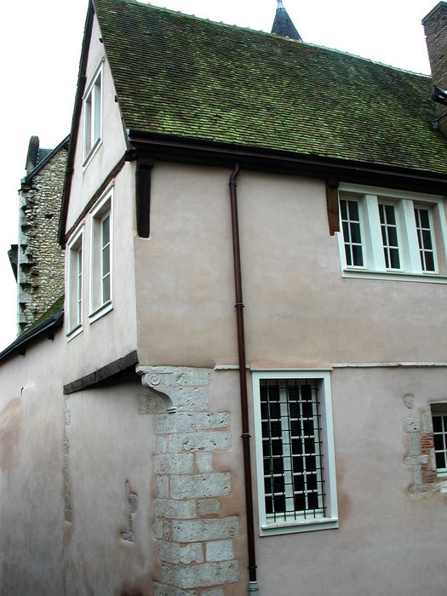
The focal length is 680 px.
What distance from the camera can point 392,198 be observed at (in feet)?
35.0

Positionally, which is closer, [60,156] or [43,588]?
[43,588]

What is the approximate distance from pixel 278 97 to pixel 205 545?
7274 mm

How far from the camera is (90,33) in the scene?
12312mm

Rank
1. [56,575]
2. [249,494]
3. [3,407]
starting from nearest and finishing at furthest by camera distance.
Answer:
[249,494] < [56,575] < [3,407]

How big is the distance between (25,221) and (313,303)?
39.2ft

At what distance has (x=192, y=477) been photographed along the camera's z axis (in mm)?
8336

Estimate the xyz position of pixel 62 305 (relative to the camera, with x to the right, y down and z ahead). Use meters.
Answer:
(-3.64, 0.16, 15.34)

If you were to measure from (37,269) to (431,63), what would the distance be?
1136 centimetres

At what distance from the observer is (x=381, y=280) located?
1016 cm

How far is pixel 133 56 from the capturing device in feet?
35.8

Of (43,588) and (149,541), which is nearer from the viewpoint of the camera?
(149,541)

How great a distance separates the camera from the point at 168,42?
1187 centimetres

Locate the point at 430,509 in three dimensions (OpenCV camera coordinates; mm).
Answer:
(2933, 3000, 9609)

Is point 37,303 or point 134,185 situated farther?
point 37,303

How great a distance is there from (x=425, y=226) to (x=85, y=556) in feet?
25.1

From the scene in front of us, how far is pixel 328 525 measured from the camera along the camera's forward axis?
349 inches

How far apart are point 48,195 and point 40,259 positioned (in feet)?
6.65

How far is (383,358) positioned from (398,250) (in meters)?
1.84

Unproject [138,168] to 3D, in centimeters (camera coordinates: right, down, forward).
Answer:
(-113, -173, 902)

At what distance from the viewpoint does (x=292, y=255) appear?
9.66 metres

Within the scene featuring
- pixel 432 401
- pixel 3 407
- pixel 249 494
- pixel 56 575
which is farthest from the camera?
pixel 3 407

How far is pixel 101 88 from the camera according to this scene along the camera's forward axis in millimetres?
11312
